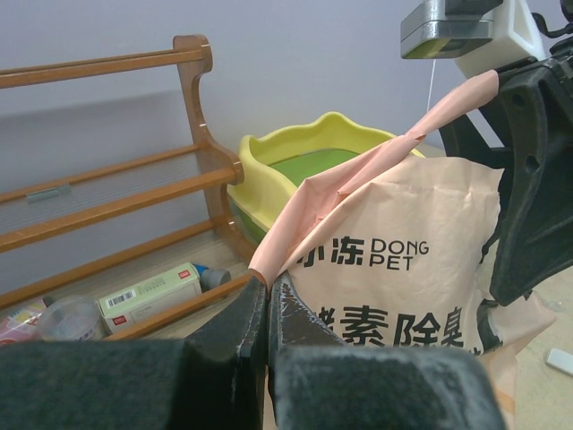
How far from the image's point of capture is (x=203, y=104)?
55.3cm

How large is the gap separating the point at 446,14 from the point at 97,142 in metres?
0.457

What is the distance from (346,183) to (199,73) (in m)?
0.336

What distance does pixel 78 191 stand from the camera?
0.433 m

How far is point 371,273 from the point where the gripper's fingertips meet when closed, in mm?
49

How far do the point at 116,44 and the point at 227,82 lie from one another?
0.169 m

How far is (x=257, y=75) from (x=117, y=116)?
0.235m

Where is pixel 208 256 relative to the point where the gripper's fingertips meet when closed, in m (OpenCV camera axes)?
(-0.123, 0.036, 0.402)

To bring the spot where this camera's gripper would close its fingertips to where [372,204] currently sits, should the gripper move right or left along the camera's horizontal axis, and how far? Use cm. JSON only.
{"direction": "right", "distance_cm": 4.5}

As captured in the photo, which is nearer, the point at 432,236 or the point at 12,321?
the point at 432,236

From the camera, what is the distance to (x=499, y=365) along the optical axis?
250mm

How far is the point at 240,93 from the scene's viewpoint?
0.583 meters

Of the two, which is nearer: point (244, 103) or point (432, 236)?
point (432, 236)

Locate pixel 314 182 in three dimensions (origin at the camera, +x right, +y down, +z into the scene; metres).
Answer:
(0.010, -0.016, 0.153)

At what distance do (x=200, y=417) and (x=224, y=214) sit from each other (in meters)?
0.502

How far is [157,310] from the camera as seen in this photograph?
41.1 centimetres

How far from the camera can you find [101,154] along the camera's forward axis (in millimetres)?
489

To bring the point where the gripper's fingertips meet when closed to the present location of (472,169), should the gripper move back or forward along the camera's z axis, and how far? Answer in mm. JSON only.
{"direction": "forward", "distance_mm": 31}

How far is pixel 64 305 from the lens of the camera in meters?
0.404

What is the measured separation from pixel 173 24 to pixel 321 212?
1.486ft

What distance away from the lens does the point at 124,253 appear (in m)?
0.534

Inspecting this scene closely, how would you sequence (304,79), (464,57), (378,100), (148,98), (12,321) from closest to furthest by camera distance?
(464,57) → (12,321) → (148,98) → (304,79) → (378,100)

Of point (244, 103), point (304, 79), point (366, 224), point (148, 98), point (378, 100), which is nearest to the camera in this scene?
point (366, 224)

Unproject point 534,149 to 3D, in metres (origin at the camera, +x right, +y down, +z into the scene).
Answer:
(0.124, -0.035, 0.175)

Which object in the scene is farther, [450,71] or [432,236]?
[450,71]

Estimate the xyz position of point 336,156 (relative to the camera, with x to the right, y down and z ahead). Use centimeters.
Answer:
(8.8, -12.1, 68.2)

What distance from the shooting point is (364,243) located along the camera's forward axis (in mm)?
160
